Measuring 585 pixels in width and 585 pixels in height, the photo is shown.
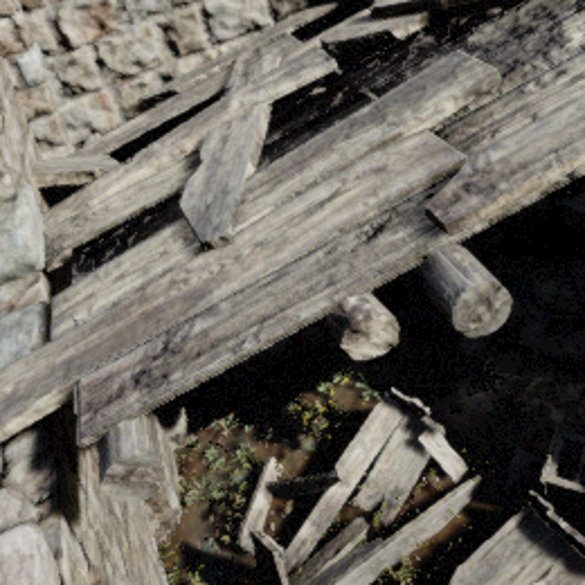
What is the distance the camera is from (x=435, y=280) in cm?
356

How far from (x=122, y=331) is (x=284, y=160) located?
152 cm

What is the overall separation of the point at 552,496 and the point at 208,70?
5078mm

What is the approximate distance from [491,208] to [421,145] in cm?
79

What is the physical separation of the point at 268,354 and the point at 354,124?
503cm

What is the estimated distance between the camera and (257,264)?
4079 millimetres

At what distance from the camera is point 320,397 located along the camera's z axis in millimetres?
9127

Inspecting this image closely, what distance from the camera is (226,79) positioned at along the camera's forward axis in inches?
254

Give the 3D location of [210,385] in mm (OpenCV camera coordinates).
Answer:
(-1052, 1104, 9235)

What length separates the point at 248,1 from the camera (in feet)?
22.4

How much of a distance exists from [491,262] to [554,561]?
3.35 m

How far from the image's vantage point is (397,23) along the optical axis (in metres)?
5.57

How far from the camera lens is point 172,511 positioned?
8296mm

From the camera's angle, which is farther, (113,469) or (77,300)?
(77,300)

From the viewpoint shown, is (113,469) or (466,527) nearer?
(113,469)

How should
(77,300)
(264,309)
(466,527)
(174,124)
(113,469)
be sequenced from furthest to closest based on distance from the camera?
(466,527), (174,124), (77,300), (264,309), (113,469)

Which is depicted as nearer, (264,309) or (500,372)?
(264,309)

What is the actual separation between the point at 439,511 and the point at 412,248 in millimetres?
4574

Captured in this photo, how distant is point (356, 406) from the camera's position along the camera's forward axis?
889cm

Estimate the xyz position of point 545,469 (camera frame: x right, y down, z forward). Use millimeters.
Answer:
(2234, 1509, 7127)

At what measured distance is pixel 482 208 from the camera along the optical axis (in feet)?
11.8

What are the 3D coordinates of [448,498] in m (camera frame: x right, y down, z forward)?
(1.47, 1.91, 7.62)

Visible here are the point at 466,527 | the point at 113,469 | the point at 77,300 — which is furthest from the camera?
the point at 466,527
